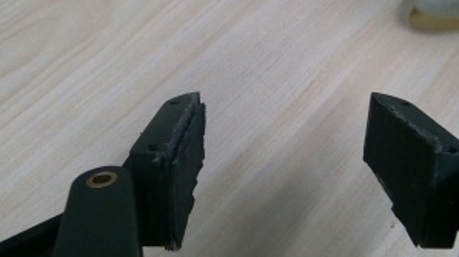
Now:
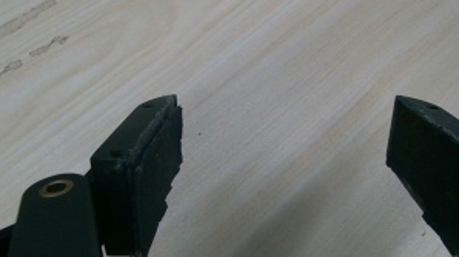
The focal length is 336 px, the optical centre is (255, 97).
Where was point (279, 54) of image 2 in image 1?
[224, 43]
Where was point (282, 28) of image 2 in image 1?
[226, 15]
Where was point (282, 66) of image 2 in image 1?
[227, 56]
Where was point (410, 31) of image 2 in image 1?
[358, 12]
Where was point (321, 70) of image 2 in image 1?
[267, 57]
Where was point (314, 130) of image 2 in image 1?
[262, 121]
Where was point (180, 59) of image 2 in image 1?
[119, 54]
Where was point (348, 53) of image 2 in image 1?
[296, 38]
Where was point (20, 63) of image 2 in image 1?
out of view
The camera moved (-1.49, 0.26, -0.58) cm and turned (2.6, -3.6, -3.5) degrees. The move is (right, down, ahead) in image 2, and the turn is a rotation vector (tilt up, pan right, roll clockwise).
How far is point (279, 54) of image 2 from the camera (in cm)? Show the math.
In image 1: (224, 43)
Lens distortion: small
Corrected for the turn = (224, 43) rotated by (-2.6, 3.6, 3.5) degrees = (248, 58)
Parallax in x = 248 − 279 = -31 px
Pixels from centre = 248 − 255 = -7 px
Depth = (focal length × move right − pixels from centre × move ahead) / parallax = (336 × (-1.49) − (-7) × (-0.58)) / (-31) = (-500.64 − 4.06) / (-31) = -504.7 / (-31) = 16.3 cm
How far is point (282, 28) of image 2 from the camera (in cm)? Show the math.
In image 1: (226, 15)
Lens distortion: small
Corrected for the turn = (226, 15) rotated by (-2.6, 3.6, 3.5) degrees = (252, 30)
Parallax in x = 252 − 282 = -30 px
Pixels from centre = 252 − 255 = -3 px
Depth = (focal length × move right − pixels from centre × move ahead) / parallax = (336 × (-1.49) − (-3) × (-0.58)) / (-30) = (-500.64 − 1.74) / (-30) = -502.38 / (-30) = 16.7 cm
